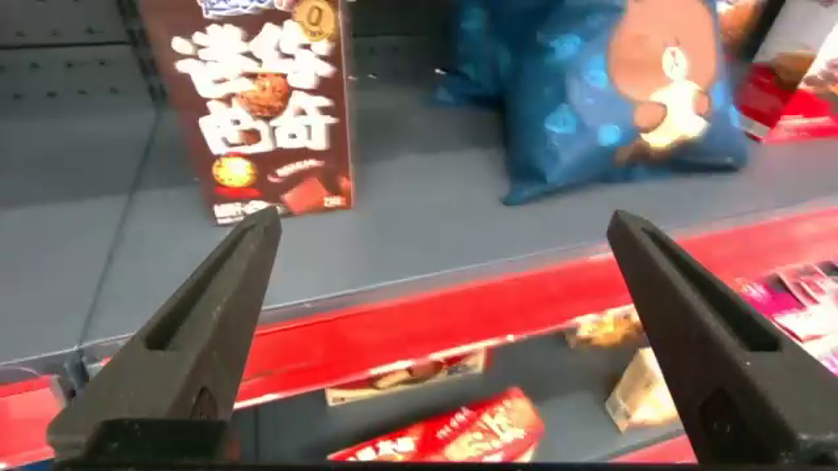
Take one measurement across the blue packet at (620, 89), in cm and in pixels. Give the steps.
Real span ~ 14.7 cm
Endpoints: (505, 108), (726, 72)
Apparent span = sqrt((726 - 505)**2 + (108 - 72)**2) = 224 px
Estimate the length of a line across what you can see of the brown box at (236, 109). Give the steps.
Real span ~ 8.5 cm
Endpoints: (178, 112), (346, 105)
Apparent span = sqrt((346 - 178)**2 + (112 - 105)**2) = 168 px
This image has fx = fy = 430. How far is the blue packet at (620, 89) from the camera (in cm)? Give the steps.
Depth = focal length * real span / apparent span = 430 * 14.7 / 224 = 28.2 cm
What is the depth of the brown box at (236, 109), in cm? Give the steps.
Depth = focal length * real span / apparent span = 430 * 8.5 / 168 = 21.8 cm
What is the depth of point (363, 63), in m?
0.415
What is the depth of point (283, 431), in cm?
54.4
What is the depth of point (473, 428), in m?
0.462
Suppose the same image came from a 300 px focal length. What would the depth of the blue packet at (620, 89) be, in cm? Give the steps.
Depth = focal length * real span / apparent span = 300 * 14.7 / 224 = 19.7 cm
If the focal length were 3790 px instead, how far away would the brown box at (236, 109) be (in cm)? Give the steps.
Depth = focal length * real span / apparent span = 3790 * 8.5 / 168 = 191.8 cm
